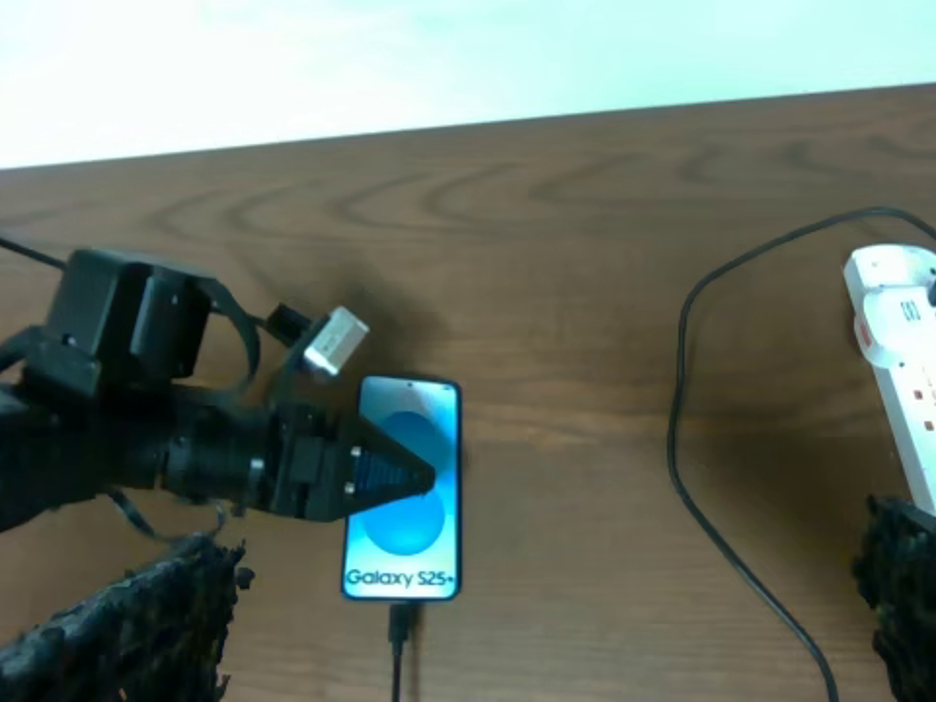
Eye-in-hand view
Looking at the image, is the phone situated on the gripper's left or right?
left
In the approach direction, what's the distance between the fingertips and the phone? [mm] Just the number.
254
